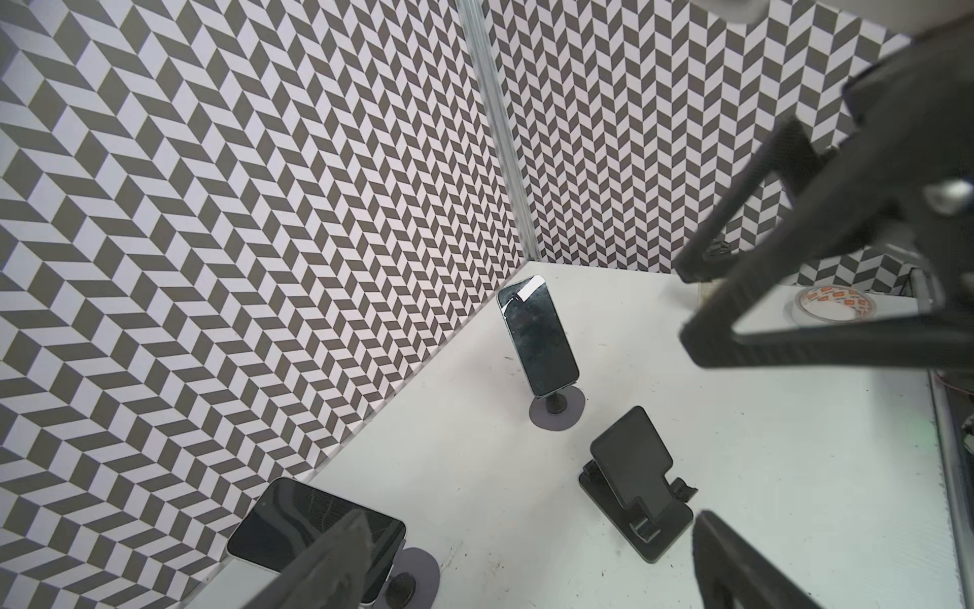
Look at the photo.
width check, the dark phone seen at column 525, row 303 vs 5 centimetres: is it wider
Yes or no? Yes
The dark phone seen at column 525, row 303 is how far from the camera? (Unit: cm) Approximately 46.2 centimetres
